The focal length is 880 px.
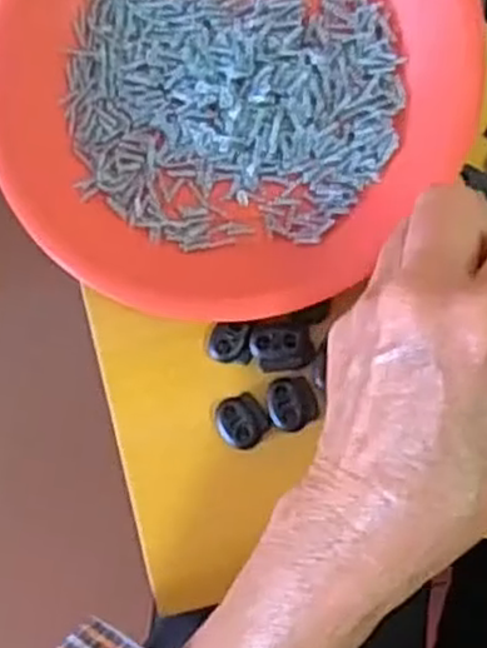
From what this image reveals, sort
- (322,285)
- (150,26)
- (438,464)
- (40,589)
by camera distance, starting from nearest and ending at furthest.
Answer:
(438,464)
(322,285)
(150,26)
(40,589)

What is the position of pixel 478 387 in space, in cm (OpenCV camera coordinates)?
(6.9, 1.9, 25.9)

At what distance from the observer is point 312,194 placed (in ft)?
1.19

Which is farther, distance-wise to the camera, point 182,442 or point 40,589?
point 40,589

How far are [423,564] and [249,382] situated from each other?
118mm

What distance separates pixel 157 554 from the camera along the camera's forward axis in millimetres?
352

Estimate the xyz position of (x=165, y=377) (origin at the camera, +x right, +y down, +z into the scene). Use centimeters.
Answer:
(-3.2, 2.2, 36.3)

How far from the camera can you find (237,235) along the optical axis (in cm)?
36.7

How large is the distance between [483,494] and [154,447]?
14.4 cm

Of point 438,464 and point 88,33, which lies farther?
point 88,33

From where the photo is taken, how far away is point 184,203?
1.220 feet

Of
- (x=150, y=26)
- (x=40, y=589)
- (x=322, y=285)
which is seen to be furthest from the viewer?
(x=40, y=589)

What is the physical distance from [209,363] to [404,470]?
0.388 ft

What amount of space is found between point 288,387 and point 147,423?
60 mm

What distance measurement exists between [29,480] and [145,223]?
0.58 meters

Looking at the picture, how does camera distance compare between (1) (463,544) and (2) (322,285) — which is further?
(2) (322,285)

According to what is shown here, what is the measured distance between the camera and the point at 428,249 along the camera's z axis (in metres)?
0.29

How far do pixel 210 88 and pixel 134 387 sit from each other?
0.13m

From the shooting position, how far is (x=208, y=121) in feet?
1.21

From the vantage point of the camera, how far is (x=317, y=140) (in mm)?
364

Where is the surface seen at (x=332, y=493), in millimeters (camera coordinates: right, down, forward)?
(28, 54, 279)

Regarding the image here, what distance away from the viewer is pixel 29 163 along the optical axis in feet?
1.19

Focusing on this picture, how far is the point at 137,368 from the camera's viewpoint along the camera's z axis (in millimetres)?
364
